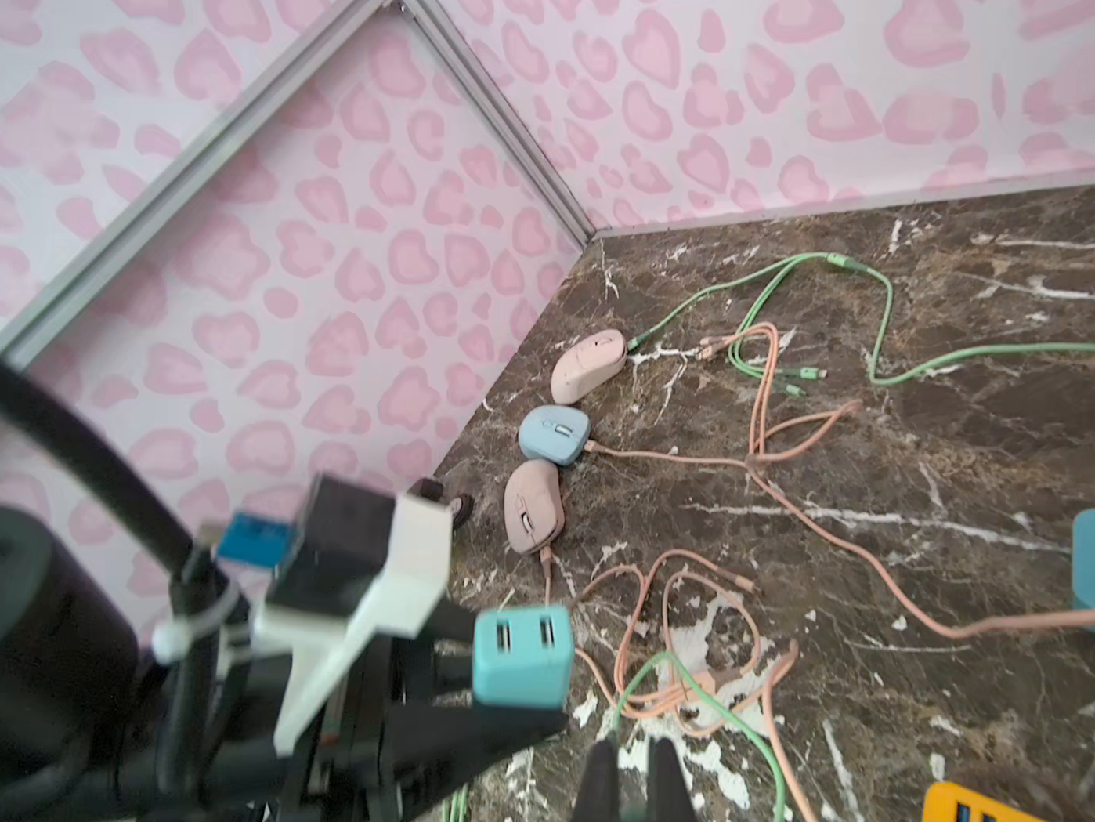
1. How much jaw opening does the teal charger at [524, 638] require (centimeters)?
My estimate is 4.0 centimeters.
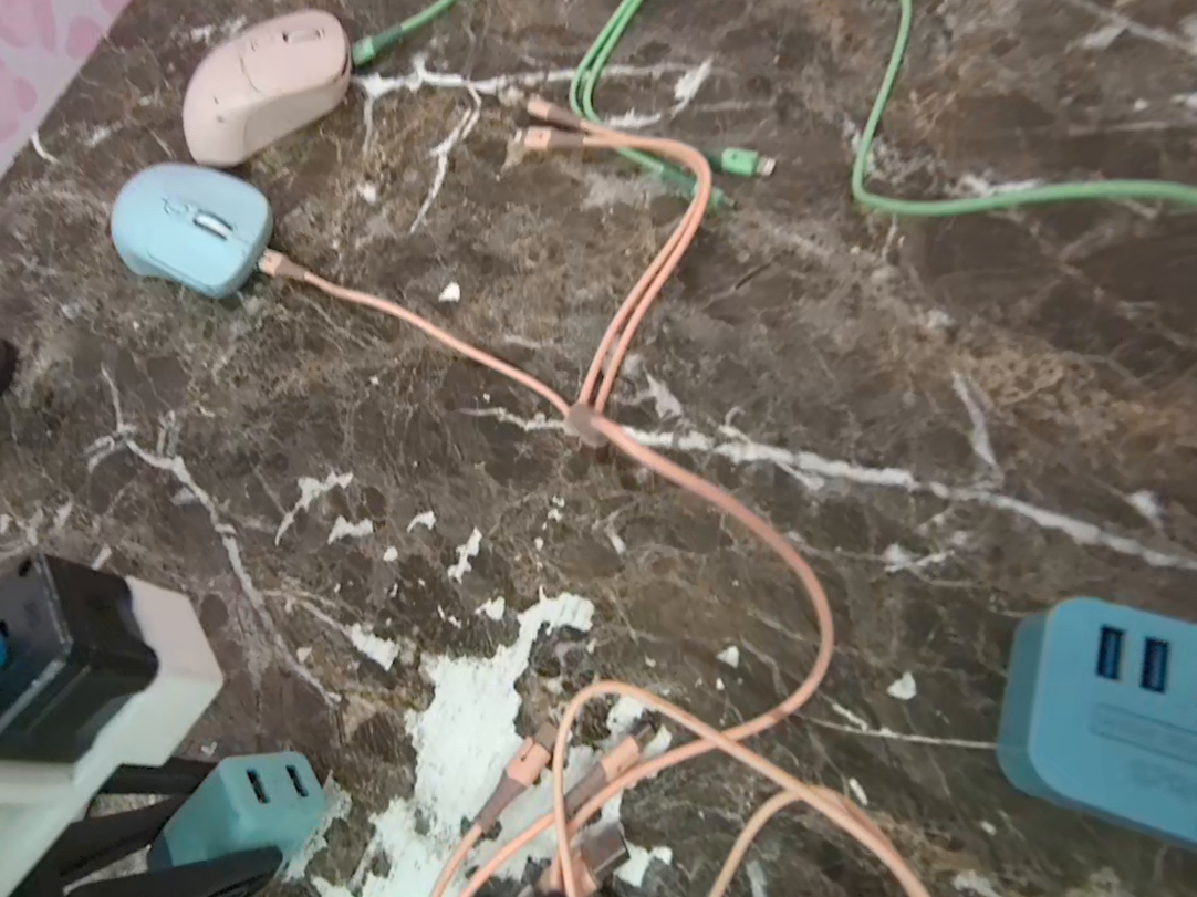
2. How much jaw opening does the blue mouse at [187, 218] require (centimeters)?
My estimate is 5.8 centimeters.
